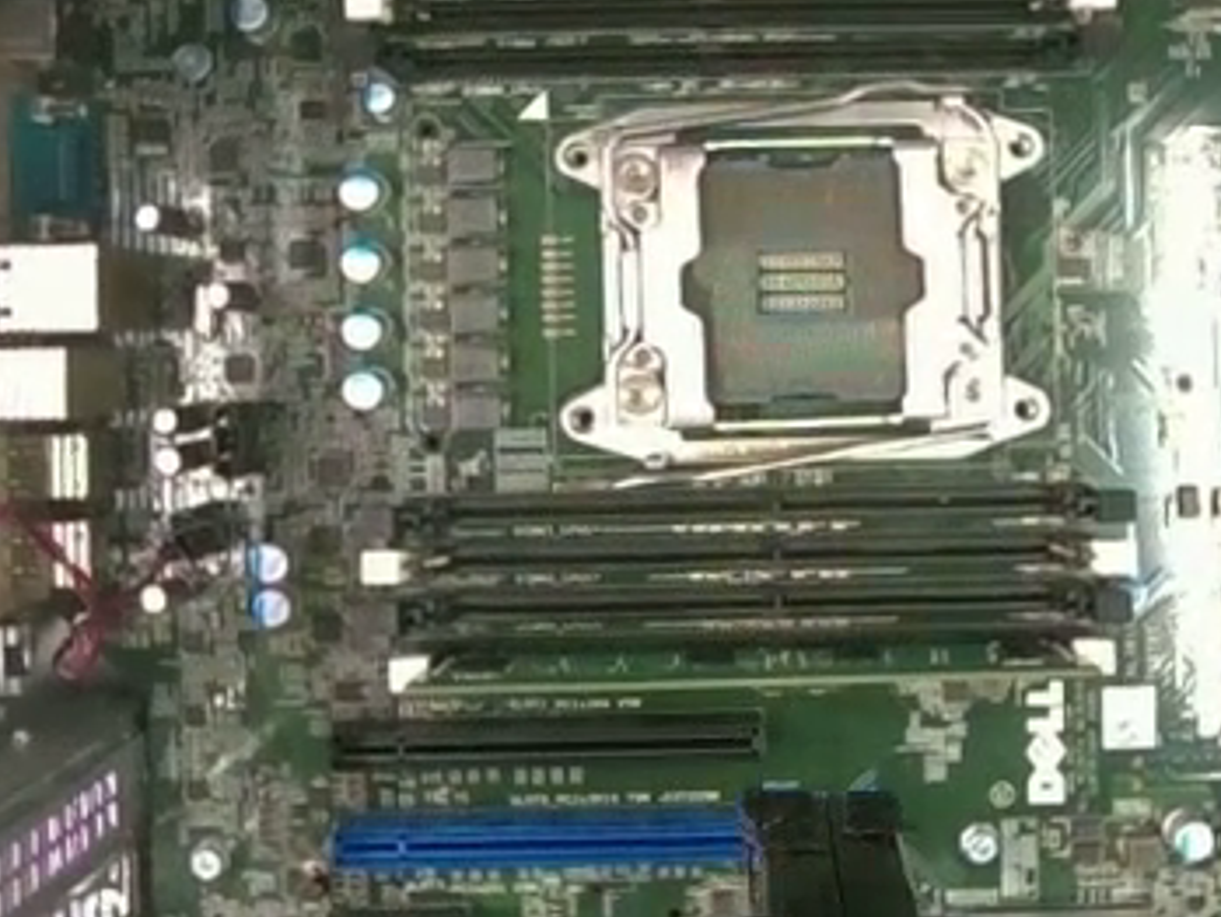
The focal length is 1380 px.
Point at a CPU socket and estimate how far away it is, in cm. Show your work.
Position in the image: (799, 253)
Edge pixels: (602, 289), (997, 275)
Size in pixels = sqrt((997 - 602)**2 + (289 - 275)**2) = 395 px
Actual size ~ 8.4 cm
Depth = focal length * actual size / size in pixels = 1380 * 8.4 / 395 = 29.3 cm
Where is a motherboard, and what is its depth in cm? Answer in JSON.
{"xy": [634, 341], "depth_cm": 29.3}
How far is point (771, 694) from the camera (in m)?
0.297
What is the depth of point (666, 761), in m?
0.297
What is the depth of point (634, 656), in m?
0.296
